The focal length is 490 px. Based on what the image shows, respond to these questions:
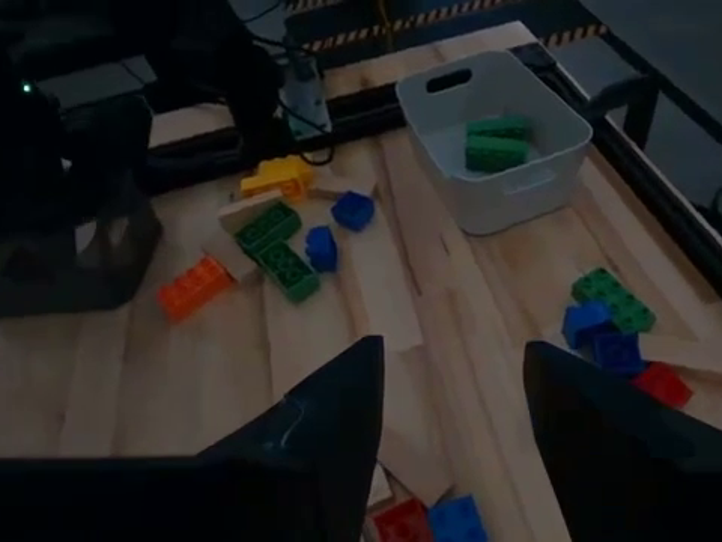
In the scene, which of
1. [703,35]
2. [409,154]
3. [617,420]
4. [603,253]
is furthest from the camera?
[703,35]

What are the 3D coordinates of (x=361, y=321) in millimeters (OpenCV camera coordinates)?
(2, 46, 447)

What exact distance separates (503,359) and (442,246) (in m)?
0.136

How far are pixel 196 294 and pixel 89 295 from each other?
0.107 metres

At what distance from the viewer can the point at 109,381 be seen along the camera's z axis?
466 mm

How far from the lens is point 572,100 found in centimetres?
56.3

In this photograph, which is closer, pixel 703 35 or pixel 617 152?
pixel 617 152

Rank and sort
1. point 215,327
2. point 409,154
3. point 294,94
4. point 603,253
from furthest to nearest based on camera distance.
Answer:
point 294,94 > point 409,154 > point 215,327 > point 603,253

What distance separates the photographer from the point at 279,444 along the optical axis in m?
0.062

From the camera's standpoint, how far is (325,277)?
1.604 feet

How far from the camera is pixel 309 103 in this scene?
2.096 ft

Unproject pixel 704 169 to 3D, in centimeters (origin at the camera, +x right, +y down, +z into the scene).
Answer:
(120.1, -35.7, 158.4)

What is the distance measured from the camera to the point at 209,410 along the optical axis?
1.394 feet

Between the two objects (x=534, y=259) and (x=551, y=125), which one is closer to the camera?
(x=534, y=259)

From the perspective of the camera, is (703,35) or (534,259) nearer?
(534,259)

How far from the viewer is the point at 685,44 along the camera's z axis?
2.090m

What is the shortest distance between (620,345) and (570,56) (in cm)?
228.8

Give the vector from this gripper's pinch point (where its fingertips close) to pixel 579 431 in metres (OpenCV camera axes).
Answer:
(0.014, 0.007, -0.030)

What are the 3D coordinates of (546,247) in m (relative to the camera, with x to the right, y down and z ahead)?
(0.179, -0.022, 0.455)

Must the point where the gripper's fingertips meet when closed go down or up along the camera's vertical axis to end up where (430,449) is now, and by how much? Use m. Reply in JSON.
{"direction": "down", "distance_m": 0.115}

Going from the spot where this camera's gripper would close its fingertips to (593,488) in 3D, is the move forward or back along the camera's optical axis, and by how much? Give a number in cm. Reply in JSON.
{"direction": "back", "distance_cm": 3.4}

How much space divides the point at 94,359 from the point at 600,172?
54.2cm

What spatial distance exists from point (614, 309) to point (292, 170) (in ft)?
1.202

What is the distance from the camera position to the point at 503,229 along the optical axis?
1.574 ft

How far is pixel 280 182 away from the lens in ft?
1.816

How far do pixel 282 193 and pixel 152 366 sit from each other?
0.220 metres

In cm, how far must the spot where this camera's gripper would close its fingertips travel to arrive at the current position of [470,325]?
32.3
